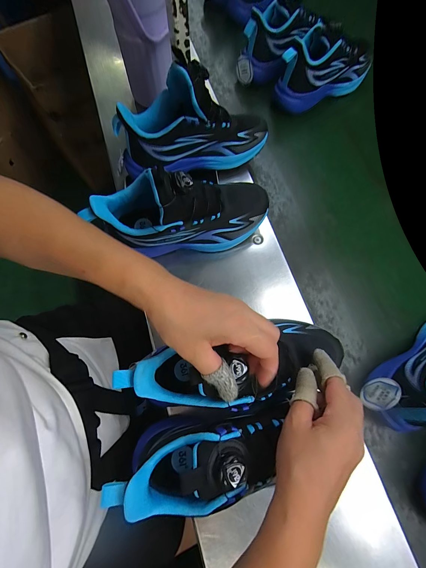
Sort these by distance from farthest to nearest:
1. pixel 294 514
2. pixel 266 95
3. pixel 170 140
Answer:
pixel 266 95 > pixel 170 140 > pixel 294 514

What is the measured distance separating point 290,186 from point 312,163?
0.251 ft

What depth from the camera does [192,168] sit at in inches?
17.37

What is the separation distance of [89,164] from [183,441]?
121.7 centimetres

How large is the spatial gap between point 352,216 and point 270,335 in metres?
0.350

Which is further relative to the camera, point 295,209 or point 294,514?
point 295,209

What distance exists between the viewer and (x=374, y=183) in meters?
0.473

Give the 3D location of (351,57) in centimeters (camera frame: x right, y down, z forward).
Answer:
(26.7, -43.8, 49.5)

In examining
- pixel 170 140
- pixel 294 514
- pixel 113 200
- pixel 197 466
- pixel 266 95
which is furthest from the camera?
pixel 266 95

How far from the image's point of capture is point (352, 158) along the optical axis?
505mm

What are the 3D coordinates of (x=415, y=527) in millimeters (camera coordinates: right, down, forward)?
(254, 305, 321)

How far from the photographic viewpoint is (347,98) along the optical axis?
570mm

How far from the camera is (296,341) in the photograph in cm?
31.9

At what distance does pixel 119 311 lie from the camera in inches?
15.79

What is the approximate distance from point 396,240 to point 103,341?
1.656 ft

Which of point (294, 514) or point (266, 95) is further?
point (266, 95)

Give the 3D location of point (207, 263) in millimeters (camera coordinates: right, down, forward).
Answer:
(-9, -36, 445)

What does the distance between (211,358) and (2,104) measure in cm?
121.8

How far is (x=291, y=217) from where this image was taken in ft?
1.519

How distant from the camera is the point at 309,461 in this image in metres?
0.203

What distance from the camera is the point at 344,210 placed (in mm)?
464

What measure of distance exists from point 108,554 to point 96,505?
13.3 cm
